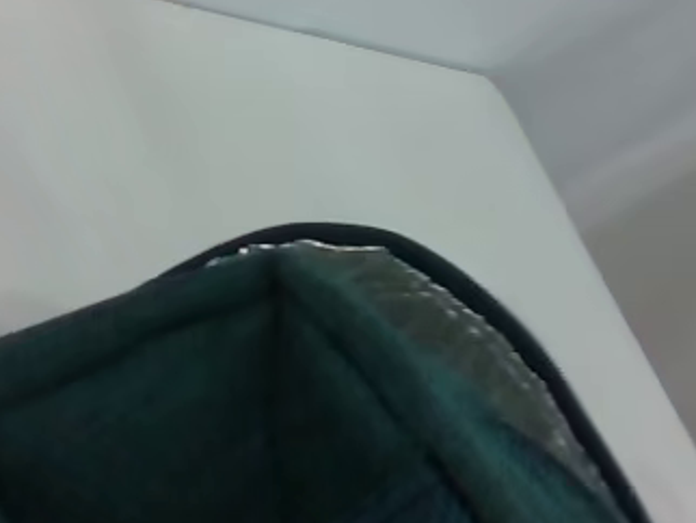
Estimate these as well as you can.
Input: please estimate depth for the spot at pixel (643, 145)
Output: 127.7 cm or so.
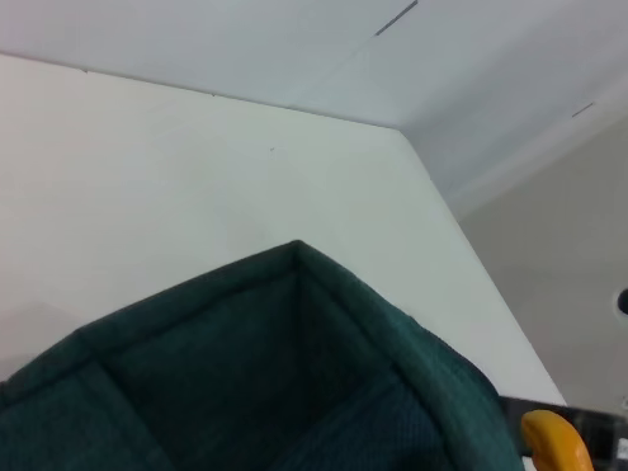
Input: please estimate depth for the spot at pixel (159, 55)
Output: 50.3 cm or so.
